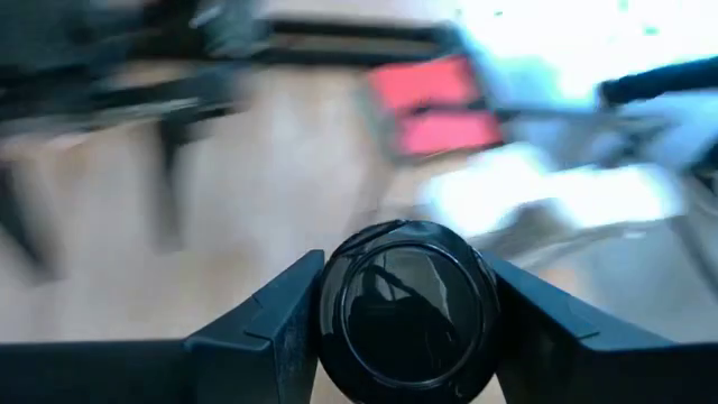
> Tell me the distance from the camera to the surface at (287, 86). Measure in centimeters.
42.3 cm
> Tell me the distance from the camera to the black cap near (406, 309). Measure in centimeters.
7.8 cm
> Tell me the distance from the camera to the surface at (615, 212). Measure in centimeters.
23.3 cm
